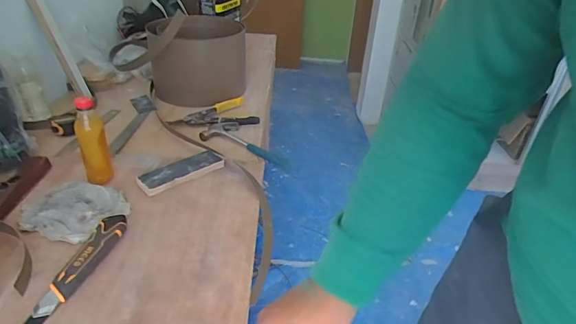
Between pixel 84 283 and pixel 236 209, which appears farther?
pixel 236 209

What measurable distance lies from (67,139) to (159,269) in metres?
0.500

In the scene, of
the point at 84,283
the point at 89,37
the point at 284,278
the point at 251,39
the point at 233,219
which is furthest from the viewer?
the point at 251,39

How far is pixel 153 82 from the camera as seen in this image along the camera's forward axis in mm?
1210

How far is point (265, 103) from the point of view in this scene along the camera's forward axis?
1.137 metres

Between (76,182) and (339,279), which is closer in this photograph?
(339,279)

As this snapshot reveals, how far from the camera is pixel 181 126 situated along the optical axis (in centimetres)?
101.2

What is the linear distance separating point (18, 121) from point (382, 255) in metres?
0.810

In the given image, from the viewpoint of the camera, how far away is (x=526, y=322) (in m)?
0.329

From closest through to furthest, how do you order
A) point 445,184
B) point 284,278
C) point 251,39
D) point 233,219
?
point 445,184
point 233,219
point 284,278
point 251,39

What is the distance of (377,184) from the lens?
369mm

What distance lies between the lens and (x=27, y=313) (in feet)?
1.781

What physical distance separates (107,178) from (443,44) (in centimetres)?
69.7

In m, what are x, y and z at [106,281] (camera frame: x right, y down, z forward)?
(-0.274, 0.182, 0.589)

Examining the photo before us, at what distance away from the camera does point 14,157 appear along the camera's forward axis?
2.669 feet

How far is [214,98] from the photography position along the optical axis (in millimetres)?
1465

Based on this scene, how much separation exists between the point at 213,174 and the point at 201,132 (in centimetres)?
18.8

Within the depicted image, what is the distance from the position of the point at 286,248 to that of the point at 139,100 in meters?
0.779

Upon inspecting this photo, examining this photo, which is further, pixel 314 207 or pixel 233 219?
pixel 314 207

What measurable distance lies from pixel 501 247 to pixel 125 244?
0.556 m

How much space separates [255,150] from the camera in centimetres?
94.7

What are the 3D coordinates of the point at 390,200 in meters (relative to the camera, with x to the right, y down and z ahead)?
(0.093, 0.035, 0.354)

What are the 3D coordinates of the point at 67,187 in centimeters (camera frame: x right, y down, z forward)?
(-42.8, 4.9, 75.7)
